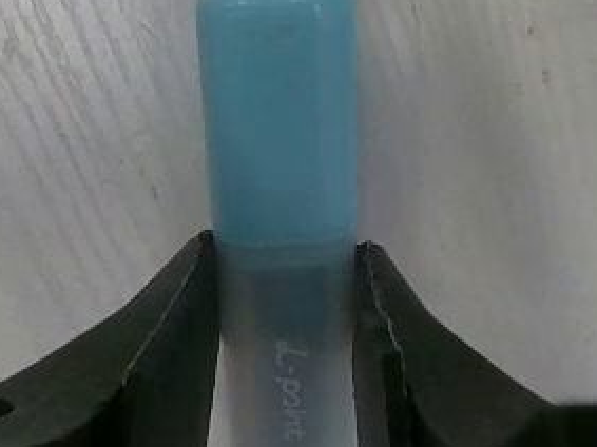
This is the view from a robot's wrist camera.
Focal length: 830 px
(1) Is it more than 8 inches from the camera to the blue-capped marker at (275, 72)? Format: JSON
Solution: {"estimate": false}
(2) How far back from the lens is the spot at pixel (553, 433), in inches? Format: JSON
Solution: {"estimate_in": 1.3}
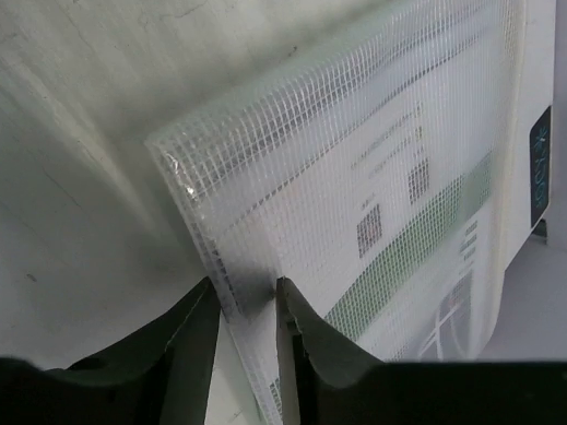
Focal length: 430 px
(3) Is it more than 20 inches from the camera to the spot at pixel (453, 133)? Format: JSON
Solution: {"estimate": false}
(4) How far back from the lens is the spot at pixel (114, 107), in inches? Format: JSON
Solution: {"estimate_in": 4.7}
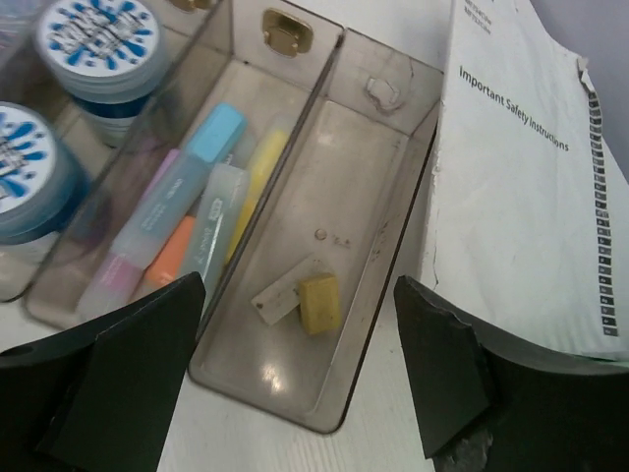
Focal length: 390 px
(5) Is it more than 30 inches from the camera to the spot at pixel (444, 28)? Format: JSON
Solution: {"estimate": false}
(6) How far back from the lens is the spot at pixel (307, 451), in inches? Format: JSON
Solution: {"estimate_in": 8.9}
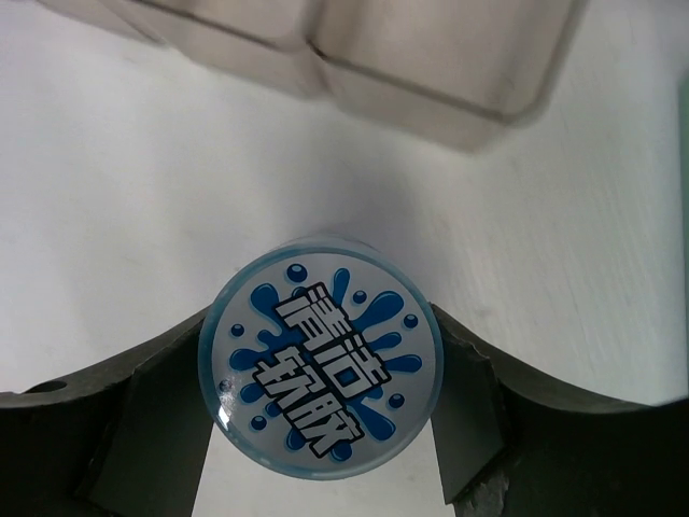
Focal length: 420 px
(7) Is it more than 9 inches from the camera to the spot at pixel (466, 361)? Format: JSON
Solution: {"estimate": false}
(8) How far back from the lens is the lid at (320, 365), in inches? Format: JSON
Solution: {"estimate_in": 4.1}
